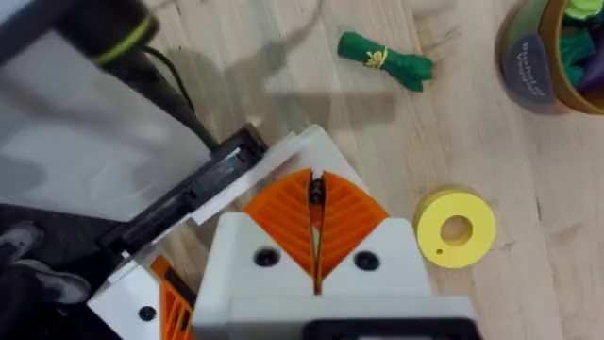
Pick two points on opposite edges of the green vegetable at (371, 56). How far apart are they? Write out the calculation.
Actual size ≈ 10.0 cm
Edges: (338, 45), (431, 78)
Size in the image = √((431 − 338)² + (78 − 45)²) = 99 px
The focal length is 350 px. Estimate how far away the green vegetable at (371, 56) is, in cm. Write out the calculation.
Depth = focal length × actual size ÷ size in the image = 350 × 10.0 ÷ 99 = 35.4 cm
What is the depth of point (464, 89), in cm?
37.2
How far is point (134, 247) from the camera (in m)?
0.191
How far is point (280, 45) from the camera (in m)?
0.356
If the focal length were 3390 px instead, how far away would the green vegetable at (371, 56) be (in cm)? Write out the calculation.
Depth = focal length × actual size ÷ size in the image = 3390 × 10.0 ÷ 99 = 342.4 cm
